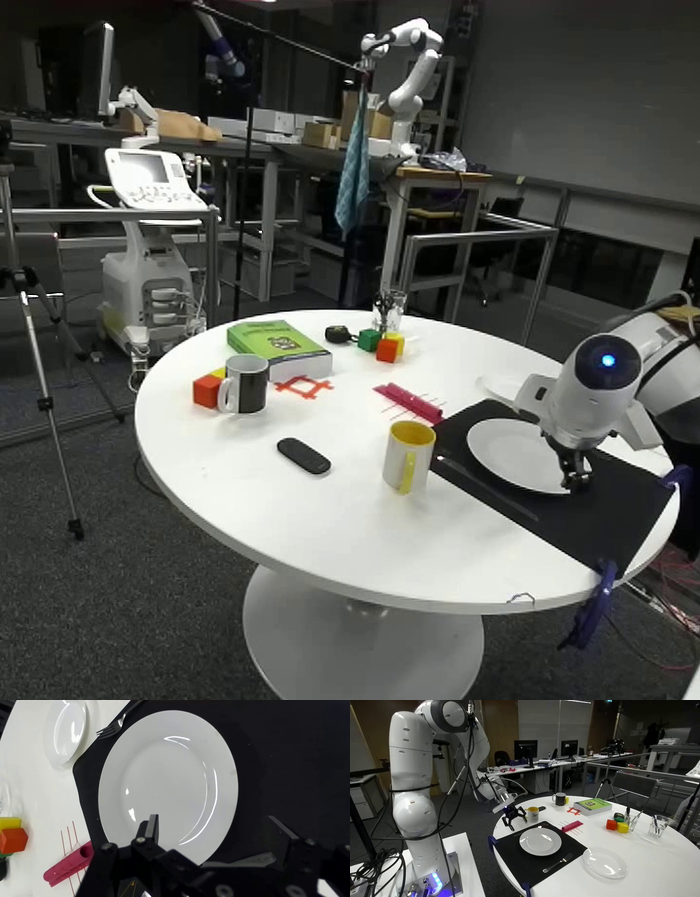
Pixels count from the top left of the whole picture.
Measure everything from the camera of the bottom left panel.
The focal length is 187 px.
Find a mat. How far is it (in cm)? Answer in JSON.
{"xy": [89, 769], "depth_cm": 40.5}
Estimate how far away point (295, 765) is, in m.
0.212
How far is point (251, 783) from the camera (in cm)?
23.4
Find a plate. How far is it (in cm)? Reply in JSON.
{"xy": [169, 782], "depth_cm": 28.7}
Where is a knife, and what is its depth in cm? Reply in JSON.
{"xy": [253, 860], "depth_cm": 22.5}
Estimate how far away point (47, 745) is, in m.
0.494
